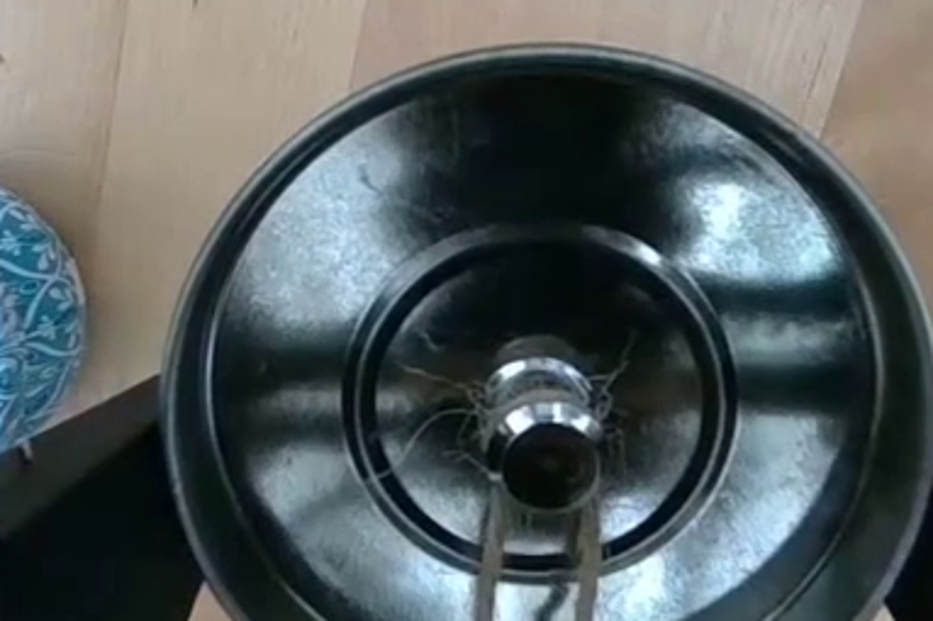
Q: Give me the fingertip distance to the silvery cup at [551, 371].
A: 3.2 centimeters.
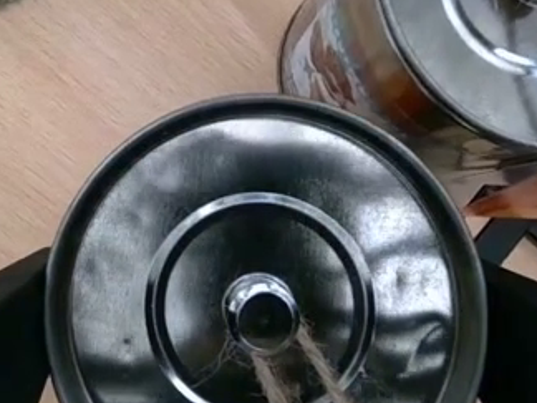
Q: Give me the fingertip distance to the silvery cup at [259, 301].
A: 2.1 centimeters.
